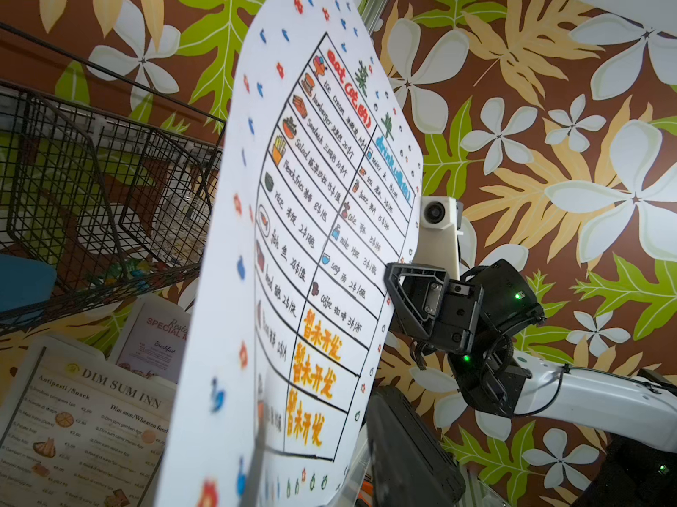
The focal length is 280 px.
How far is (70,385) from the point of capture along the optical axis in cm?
25.7

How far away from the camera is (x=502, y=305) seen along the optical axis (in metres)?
0.322

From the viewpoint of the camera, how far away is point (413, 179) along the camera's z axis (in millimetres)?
267

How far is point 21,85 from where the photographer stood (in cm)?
22.0

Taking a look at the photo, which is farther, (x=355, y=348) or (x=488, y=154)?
(x=488, y=154)

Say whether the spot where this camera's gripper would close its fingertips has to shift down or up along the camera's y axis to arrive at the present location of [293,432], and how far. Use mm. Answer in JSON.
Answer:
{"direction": "down", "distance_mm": 38}

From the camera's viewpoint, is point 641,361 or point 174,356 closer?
point 174,356

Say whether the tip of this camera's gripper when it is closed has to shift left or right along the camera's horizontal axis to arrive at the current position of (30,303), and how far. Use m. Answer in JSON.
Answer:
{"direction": "left", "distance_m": 0.217}

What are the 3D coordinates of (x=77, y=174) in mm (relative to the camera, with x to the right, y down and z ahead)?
(-273, -78, 277)

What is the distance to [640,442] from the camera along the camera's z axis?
350mm

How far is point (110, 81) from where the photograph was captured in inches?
10.92

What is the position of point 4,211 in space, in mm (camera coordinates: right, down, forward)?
(-327, -39, 255)

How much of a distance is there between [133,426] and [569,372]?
19.09 inches

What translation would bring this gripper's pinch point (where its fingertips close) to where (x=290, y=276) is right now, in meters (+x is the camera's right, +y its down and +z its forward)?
(-0.018, -0.039, 0.045)

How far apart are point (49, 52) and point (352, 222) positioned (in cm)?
29.5

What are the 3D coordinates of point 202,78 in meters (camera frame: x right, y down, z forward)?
(-0.185, -0.223, 0.372)

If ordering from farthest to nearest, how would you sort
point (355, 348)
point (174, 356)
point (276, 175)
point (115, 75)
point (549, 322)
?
point (549, 322), point (174, 356), point (115, 75), point (355, 348), point (276, 175)

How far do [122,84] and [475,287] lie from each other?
412 millimetres

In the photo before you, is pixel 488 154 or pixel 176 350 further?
pixel 488 154

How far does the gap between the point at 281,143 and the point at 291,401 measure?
0.120 metres

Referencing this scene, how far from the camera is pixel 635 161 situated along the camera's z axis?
591 millimetres

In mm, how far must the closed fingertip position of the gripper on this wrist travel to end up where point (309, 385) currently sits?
71

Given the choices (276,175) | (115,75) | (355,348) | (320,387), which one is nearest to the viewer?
(276,175)

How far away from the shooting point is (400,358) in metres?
0.782

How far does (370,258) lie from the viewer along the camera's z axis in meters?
0.216

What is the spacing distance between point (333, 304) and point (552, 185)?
66.0 centimetres

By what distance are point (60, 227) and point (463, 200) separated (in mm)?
722
